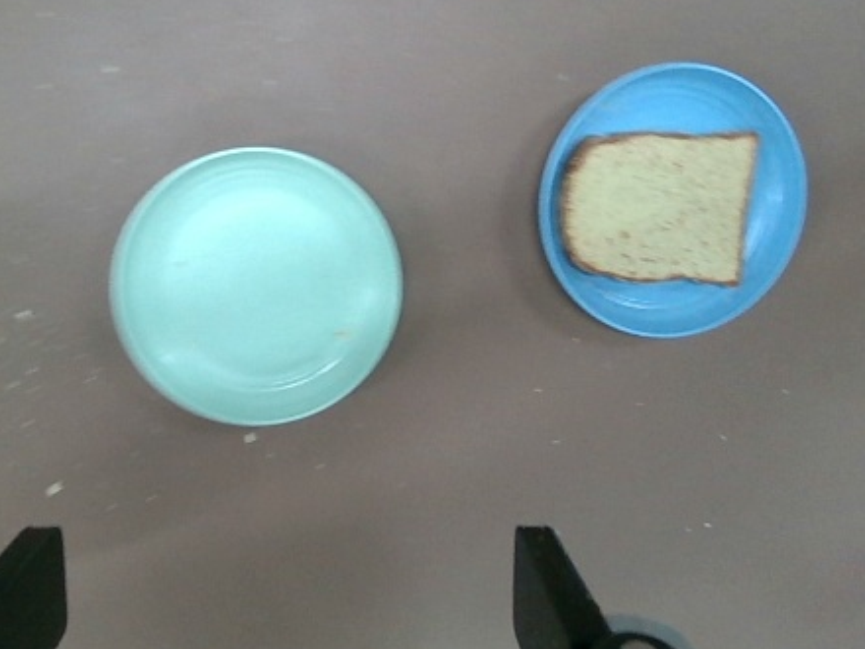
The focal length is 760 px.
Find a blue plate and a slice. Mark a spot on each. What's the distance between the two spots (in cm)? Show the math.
Blue plate: pixel (677, 97), depth ≈ 55.1 cm
Slice: pixel (655, 205), depth ≈ 54.3 cm
Gap across the image ≈ 8.2 cm
Depth gap = 55.1 - 54.3 = 0.8 cm
Straight-line distance = √(gap across the image² + depth gap²) = √(8.2² + 0.8²) = 8.2 cm
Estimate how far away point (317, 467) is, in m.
0.581
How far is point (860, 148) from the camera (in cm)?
57.1
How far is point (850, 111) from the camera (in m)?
0.566
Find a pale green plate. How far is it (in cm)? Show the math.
Position in the image: (258, 276)
Edges: (111, 286), (402, 286)
Apparent size = 402 - 111 = 291 px
Real size ≈ 20.3 cm
Depth = focal length × real size / apparent size = 760 × 20.3 / 291 = 53.0 cm
